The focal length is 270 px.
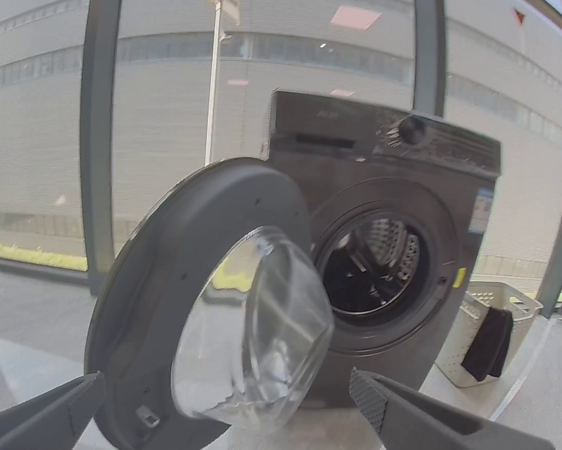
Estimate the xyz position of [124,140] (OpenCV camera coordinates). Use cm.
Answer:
(-72.7, -41.7, 108.6)

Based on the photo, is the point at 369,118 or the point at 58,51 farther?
the point at 58,51

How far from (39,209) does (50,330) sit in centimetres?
74.4

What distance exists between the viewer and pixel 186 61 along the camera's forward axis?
103.9cm

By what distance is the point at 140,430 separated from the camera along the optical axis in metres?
0.199

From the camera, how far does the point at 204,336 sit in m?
0.250

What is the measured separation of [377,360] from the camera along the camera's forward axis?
2.243 ft

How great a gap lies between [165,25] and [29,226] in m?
1.340

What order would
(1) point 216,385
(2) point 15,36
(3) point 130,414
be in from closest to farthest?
(3) point 130,414 → (1) point 216,385 → (2) point 15,36

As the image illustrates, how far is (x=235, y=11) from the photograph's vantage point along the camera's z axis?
1.012 metres

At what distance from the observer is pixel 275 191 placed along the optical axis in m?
0.343

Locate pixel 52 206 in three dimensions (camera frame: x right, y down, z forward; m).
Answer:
(-1.214, -0.121, 1.091)

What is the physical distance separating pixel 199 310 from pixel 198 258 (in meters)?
0.058

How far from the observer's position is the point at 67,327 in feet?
2.677

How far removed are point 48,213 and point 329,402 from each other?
1602 mm

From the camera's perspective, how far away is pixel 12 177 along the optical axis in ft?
3.310

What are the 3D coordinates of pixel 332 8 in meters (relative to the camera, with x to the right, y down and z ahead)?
(0.288, -1.003, 1.057)

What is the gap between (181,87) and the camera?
3.489 ft

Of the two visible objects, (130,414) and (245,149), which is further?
(245,149)

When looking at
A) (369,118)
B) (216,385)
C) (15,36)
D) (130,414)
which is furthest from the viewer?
(15,36)

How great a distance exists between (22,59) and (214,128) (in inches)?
46.73

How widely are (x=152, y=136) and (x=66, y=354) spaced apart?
1.000 m

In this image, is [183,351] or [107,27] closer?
[183,351]
